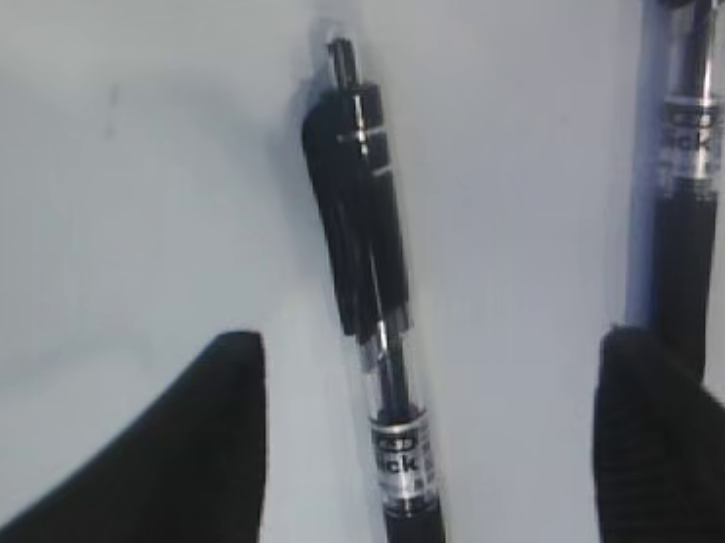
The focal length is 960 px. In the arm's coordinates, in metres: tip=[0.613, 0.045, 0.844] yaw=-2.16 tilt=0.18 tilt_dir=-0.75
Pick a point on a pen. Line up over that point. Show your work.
Pen: at (342, 129)
Where the gripper would land: (418, 238)
Offset right in the image ~ -0.014 m
Offset up in the image ~ 0.023 m
Image right, in the arm's axes = (cos(yaw), sin(yaw)) = (cos(-2.16), sin(-2.16)) = (-0.556, -0.831)
Image up, in the arm's axes = (-sin(yaw), cos(yaw)) = (0.831, -0.556)
Move = offset right * image right + offset up * image up = -0.014 * (-0.556, -0.831) + 0.023 * (0.831, -0.556) = (0.027, -0.001) m
Target = tip + move = (0.613, 0.045) + (0.027, -0.001) = (0.640, 0.044) m
Length of the move = sqrt(0.027**2 + (-0.001)**2) = 0.027 m
Lined up before the move (within 0.02 m)? 0.027 >= 0.02, so no
